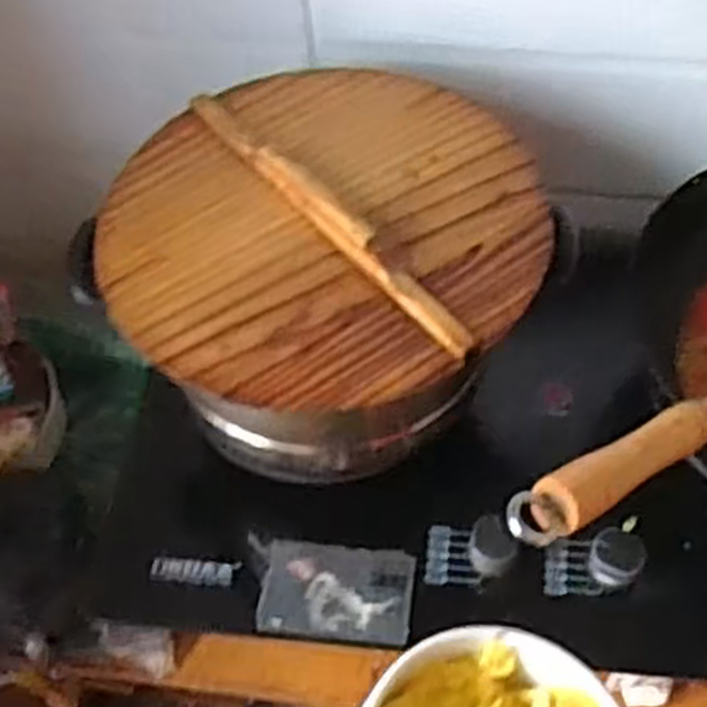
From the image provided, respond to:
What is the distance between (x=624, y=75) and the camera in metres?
0.88

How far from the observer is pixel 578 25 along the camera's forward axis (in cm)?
85.8

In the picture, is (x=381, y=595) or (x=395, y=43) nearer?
(x=381, y=595)

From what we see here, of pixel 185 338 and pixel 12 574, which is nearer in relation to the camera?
pixel 185 338

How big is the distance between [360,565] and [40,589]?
0.888 ft

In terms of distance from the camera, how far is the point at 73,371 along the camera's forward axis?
104.1 centimetres

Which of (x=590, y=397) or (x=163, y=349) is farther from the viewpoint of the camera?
(x=590, y=397)

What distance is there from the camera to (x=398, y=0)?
0.84m

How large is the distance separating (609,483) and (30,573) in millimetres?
500

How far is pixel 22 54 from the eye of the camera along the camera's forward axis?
1.10m

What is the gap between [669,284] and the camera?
81.6 cm

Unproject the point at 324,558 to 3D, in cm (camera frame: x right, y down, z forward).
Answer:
(-2.3, 16.2, 78.2)

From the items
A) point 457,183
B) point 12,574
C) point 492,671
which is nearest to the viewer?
point 492,671

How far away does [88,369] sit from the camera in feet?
3.42

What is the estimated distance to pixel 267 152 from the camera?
71.3 cm

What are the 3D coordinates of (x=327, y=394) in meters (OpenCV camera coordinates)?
(-0.016, 0.026, 0.618)

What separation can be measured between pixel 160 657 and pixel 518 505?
1.397 feet

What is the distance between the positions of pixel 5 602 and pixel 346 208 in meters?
0.43

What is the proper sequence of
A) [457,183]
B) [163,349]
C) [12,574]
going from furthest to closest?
[12,574]
[457,183]
[163,349]

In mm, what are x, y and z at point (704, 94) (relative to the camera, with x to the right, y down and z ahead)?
(306, -225, 872)

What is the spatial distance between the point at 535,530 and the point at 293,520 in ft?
1.35

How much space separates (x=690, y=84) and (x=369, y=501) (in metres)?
0.46

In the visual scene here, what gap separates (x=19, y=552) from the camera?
809 mm
